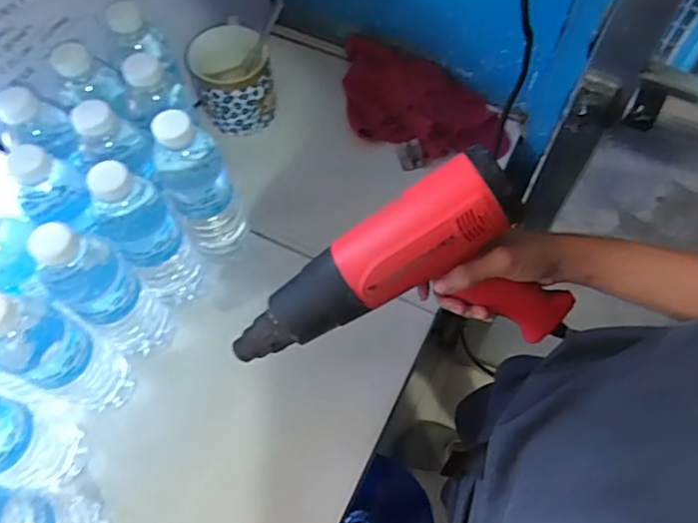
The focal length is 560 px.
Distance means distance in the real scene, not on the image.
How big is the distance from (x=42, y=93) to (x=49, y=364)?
10.28 inches

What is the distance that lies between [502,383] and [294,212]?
33.0cm

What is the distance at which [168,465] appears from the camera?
0.531 m

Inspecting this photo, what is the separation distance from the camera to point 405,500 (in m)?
0.999

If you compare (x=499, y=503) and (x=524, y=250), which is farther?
(x=524, y=250)

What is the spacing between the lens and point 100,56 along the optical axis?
55.9 centimetres

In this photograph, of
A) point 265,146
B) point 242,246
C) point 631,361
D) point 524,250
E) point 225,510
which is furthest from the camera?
point 265,146

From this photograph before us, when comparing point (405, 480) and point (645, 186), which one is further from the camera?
point (645, 186)

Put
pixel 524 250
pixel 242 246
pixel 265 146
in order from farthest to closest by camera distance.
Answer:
pixel 265 146
pixel 242 246
pixel 524 250

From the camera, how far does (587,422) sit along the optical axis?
0.390m

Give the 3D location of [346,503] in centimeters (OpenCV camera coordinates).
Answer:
(-0.2, 23.3, 54.3)

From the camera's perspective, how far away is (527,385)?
0.460 m

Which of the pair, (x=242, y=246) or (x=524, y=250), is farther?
(x=242, y=246)

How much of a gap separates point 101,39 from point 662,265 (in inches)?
21.58

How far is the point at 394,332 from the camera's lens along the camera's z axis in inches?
23.15

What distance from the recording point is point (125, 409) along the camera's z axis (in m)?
0.561

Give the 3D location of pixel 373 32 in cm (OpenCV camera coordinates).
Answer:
(3.3, -29.4, 72.2)

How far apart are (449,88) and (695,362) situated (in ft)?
1.591

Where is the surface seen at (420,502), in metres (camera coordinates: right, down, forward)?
(0.130, 0.434, 1.011)

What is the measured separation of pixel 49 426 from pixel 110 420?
0.051m

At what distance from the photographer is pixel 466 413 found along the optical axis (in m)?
0.801

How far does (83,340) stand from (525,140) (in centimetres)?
53.6

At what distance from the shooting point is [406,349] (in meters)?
0.589
